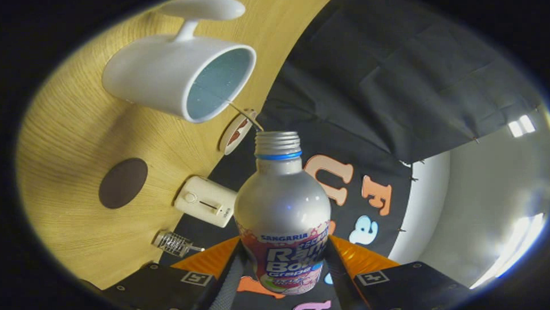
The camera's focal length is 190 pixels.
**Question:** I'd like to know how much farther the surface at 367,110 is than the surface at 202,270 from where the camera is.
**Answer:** around 83.5 centimetres

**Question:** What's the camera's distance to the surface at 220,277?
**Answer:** around 7.8 centimetres

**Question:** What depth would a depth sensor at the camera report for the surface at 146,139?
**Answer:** around 23.3 centimetres

